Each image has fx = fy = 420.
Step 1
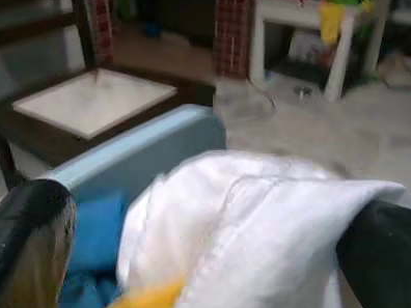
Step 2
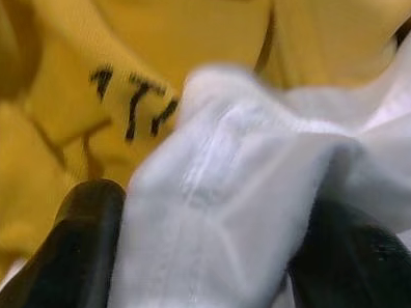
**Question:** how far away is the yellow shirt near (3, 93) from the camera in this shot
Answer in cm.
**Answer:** about 11 centimeters

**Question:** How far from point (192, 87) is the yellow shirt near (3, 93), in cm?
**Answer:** about 5 centimeters

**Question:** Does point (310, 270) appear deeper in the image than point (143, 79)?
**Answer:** no

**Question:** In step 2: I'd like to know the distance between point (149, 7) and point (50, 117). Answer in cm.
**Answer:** about 4 centimeters

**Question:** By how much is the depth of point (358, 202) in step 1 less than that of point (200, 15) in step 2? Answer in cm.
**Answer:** 3 centimeters

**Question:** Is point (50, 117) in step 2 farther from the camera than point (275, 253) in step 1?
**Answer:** yes

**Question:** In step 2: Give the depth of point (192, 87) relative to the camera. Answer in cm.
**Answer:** about 12 centimeters

